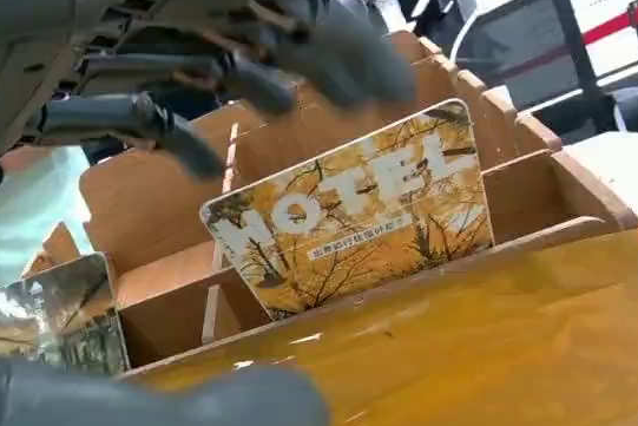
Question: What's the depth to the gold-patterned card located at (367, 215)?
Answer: 0.102 m

